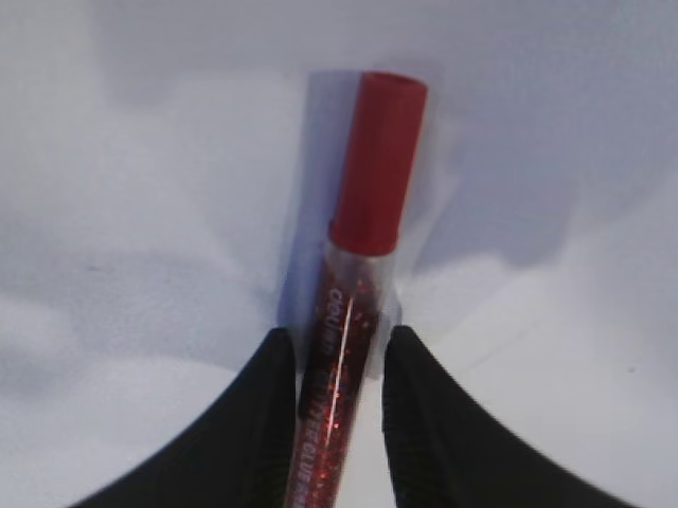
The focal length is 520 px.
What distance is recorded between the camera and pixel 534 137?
102 mm

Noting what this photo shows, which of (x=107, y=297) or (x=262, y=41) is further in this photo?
(x=107, y=297)

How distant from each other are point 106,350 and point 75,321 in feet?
0.03

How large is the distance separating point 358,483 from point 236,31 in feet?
0.40

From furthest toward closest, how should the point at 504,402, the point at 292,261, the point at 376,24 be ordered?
the point at 504,402
the point at 292,261
the point at 376,24

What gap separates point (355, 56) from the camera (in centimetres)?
9.4

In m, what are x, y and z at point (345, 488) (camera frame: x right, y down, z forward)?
(0.001, 0.072, 0.148)

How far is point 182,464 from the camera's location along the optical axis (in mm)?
69

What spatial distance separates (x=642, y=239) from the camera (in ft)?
0.37

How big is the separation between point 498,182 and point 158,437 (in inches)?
4.19

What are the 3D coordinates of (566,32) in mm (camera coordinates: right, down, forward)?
(40, -36, 93)

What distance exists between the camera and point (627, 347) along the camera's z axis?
128 millimetres

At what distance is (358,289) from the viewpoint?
4.06 inches

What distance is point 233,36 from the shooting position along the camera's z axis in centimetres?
9.2

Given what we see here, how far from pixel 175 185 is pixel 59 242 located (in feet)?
0.10

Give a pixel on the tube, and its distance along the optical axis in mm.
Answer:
(375, 159), 93 mm

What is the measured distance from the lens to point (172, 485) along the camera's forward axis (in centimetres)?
6.4

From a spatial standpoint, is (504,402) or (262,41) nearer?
(262,41)
